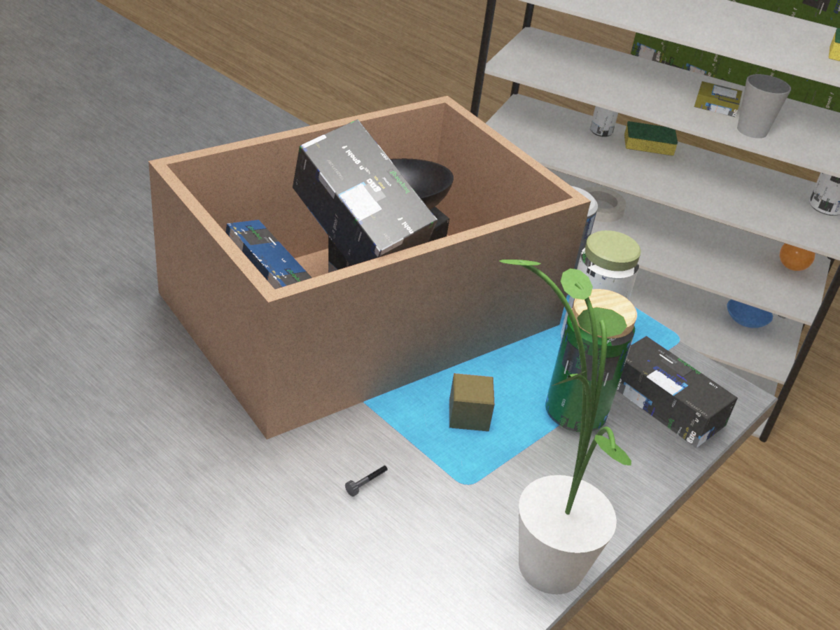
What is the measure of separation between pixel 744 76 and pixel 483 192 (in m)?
2.809

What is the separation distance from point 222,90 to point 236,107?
2.28 inches

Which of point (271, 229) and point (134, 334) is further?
point (271, 229)

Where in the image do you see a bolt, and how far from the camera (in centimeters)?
(355, 486), 89.6 centimeters

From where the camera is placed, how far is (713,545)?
1.988 meters

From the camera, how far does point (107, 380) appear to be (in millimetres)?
987

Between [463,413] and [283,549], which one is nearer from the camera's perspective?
[283,549]

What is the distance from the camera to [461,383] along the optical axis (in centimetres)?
97.8

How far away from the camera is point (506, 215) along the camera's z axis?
3.728ft

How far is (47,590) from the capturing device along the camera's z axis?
0.793m

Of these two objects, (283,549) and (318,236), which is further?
(318,236)

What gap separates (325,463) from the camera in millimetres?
931

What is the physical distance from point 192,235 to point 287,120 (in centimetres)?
54.1

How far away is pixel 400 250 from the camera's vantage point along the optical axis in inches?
36.75

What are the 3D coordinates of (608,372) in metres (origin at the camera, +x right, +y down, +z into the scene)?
(0.182, 0.056, 0.943)

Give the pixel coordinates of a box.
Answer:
(360, 195)

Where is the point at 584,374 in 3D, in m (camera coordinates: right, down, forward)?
(0.123, 0.044, 0.731)

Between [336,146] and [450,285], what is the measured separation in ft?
0.579

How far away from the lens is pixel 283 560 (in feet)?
2.756
